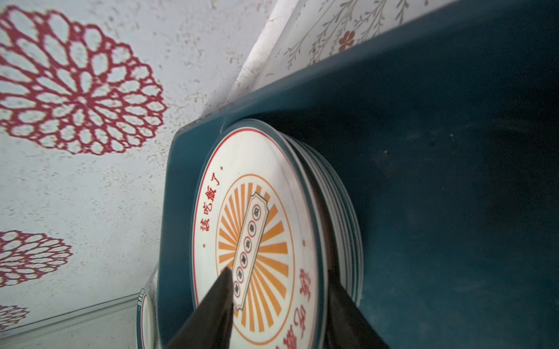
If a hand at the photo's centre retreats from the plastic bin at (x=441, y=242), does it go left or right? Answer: left
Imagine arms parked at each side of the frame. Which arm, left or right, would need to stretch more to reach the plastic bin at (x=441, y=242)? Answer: left
